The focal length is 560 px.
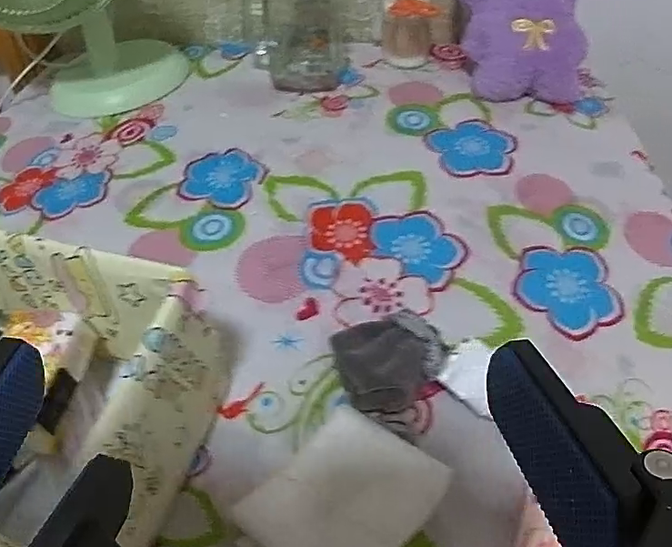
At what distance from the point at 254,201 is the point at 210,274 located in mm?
83

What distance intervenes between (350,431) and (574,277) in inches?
7.76

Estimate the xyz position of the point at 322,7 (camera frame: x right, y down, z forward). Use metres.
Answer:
(-0.009, -0.255, 0.499)

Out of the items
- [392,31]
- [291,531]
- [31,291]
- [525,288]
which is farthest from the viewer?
[392,31]

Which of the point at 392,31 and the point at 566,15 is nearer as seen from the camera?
the point at 566,15

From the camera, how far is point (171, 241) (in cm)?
40.4

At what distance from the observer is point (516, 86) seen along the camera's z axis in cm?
51.9

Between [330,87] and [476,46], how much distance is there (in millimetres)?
159

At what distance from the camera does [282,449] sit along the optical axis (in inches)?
11.36

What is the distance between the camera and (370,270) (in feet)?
1.244

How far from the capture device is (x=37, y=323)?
264 millimetres

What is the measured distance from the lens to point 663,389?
0.298m

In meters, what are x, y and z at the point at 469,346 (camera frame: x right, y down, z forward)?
(0.076, 0.042, 0.310)

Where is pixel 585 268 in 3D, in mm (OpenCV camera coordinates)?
(178, 1, 372)

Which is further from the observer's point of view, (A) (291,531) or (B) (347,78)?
(B) (347,78)

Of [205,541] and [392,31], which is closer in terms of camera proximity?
[205,541]

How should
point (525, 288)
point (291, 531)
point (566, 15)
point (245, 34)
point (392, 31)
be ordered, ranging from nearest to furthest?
point (291, 531)
point (525, 288)
point (566, 15)
point (392, 31)
point (245, 34)

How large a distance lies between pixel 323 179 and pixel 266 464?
0.247 meters

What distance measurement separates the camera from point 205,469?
0.280m

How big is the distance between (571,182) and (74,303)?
387 millimetres

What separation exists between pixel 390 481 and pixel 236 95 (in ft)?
1.454

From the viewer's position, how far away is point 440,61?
1.976 ft

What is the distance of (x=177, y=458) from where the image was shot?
0.822ft
